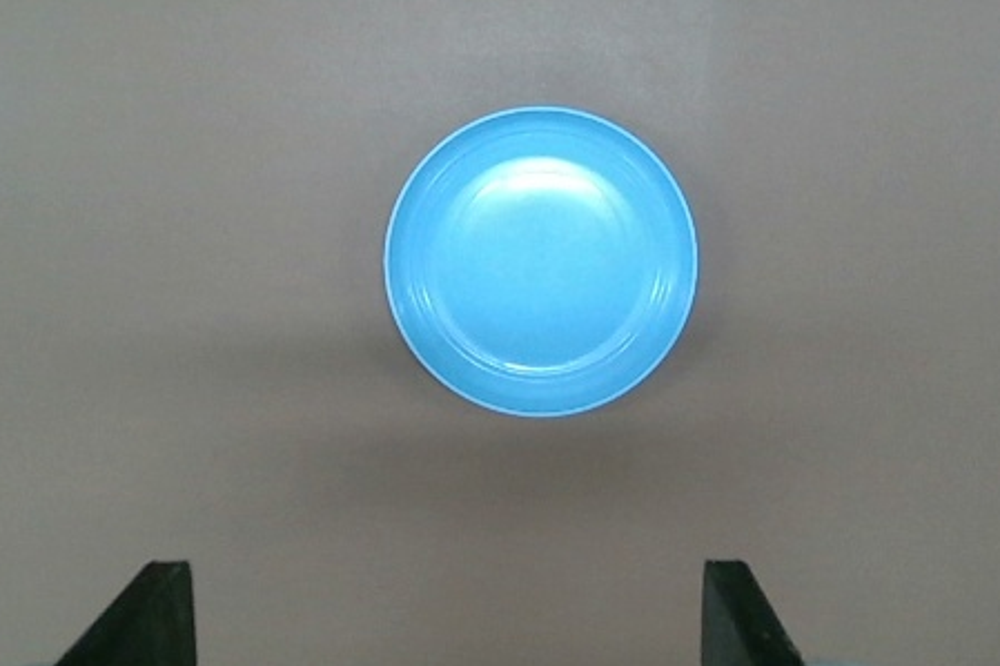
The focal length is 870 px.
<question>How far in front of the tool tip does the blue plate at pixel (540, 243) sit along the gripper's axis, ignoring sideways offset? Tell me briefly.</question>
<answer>40.4 cm or so.</answer>
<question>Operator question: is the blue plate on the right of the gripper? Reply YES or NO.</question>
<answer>YES</answer>
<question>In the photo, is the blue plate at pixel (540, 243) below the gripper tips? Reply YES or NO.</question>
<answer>NO.</answer>
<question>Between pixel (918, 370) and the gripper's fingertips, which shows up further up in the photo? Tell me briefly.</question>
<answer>In the photo, pixel (918, 370) appears further up.</answer>
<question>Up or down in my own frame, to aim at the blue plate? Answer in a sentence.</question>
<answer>That's a move up.</answer>
